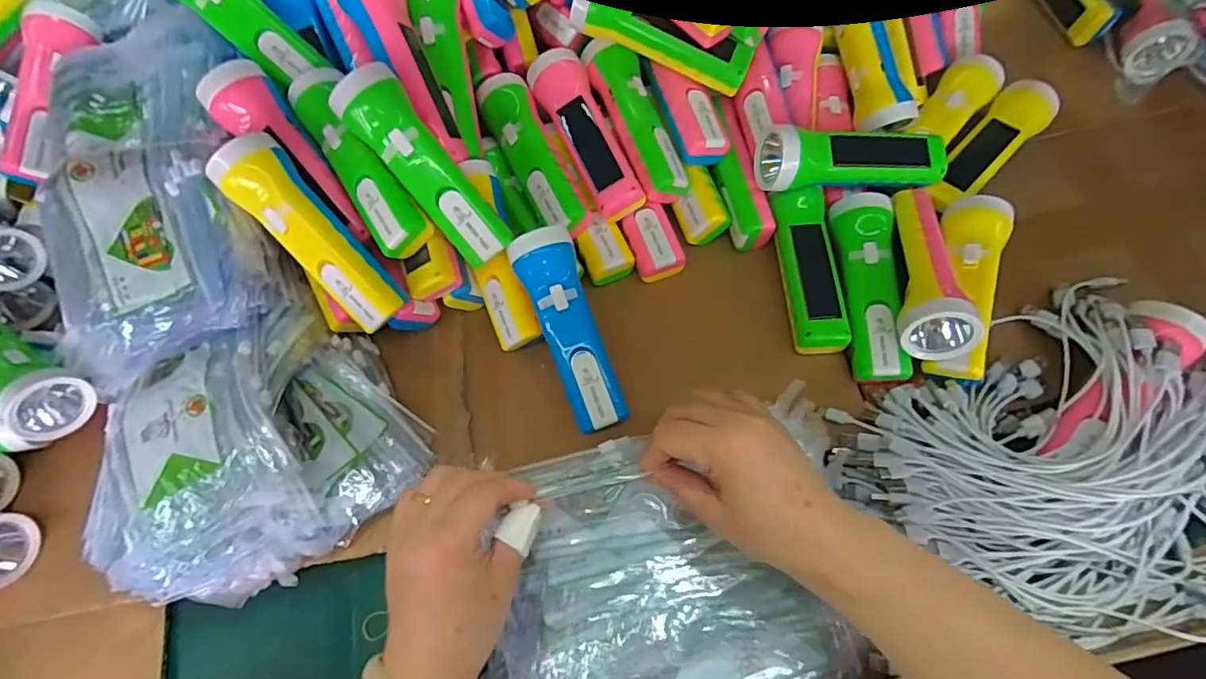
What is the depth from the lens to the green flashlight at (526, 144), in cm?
50.5
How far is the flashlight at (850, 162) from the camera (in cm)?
47.8
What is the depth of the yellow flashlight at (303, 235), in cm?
43.6
